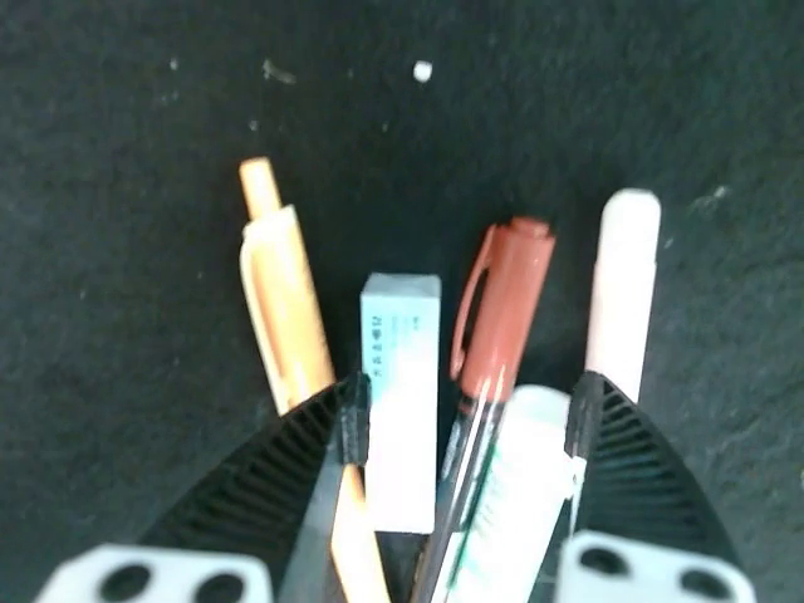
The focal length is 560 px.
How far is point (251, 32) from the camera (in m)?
0.113
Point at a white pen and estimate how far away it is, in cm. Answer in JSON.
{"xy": [626, 290], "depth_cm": 13.4}
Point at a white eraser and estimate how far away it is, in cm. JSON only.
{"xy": [400, 376], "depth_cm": 13.3}
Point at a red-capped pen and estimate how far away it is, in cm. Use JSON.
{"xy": [503, 302], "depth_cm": 13.0}
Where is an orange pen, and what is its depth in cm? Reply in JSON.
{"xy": [283, 302], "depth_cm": 12.8}
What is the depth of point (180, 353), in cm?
13.5
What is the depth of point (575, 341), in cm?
14.4
